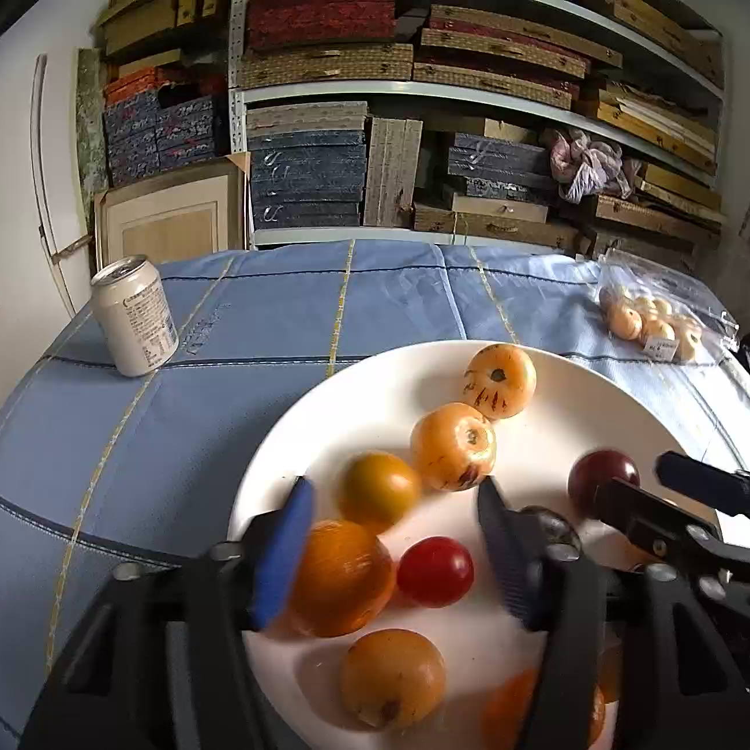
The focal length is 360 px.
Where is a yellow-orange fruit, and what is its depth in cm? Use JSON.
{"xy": [379, 490], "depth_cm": 14.4}
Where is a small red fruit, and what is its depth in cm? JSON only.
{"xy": [435, 570], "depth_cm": 12.6}
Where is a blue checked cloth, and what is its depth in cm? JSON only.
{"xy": [175, 439], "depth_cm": 20.2}
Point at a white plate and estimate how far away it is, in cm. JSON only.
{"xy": [372, 397], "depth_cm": 20.6}
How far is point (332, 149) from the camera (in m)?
0.94
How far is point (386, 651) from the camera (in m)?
0.10
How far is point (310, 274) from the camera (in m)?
0.38
